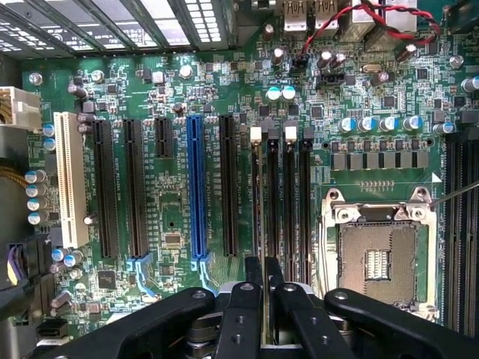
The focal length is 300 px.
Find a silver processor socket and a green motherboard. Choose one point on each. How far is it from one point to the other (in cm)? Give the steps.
Silver processor socket: at (381, 255), depth ≈ 19.2 cm
Green motherboard: at (172, 209), depth ≈ 19.7 cm
Offset in the image plane ≈ 14.1 cm
Depth offset = 19.7 − 19.2 = 0.5 cm
Straight-line distance = √(offset in the image plane² + depth offset²) = √(14.1² + 0.5²) = 14.1 cm
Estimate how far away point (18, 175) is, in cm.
19.1
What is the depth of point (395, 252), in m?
0.191
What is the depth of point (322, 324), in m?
0.083
